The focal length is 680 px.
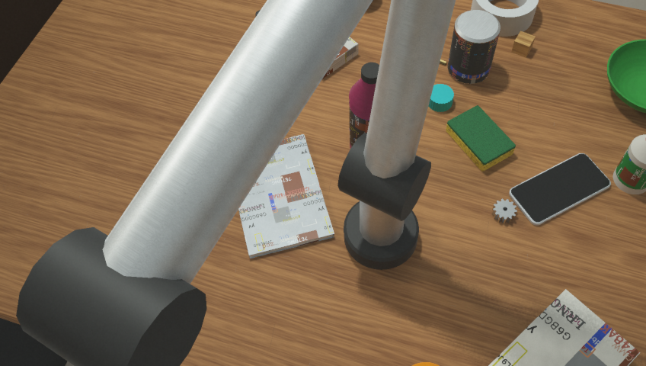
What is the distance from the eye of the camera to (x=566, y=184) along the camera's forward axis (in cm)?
106.0

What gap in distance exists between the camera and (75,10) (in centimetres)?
132.2

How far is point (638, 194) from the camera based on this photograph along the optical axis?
1.055 meters

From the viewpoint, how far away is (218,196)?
1.506ft

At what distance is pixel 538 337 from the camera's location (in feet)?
2.989

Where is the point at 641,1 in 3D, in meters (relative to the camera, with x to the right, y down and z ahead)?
(0.666, -0.380, 1.421)

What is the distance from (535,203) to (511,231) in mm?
60

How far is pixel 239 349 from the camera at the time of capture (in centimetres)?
95.2

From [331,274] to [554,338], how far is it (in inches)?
12.62

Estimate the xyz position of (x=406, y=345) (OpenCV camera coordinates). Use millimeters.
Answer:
(116, 226, 945)

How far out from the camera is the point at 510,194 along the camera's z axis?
1.057 metres

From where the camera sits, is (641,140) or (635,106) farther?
(635,106)

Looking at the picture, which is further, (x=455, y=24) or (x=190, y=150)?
(x=455, y=24)

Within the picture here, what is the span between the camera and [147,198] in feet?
1.494

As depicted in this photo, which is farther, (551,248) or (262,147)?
(551,248)

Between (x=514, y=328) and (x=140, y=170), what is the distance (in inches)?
24.96

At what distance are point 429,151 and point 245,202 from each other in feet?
1.020
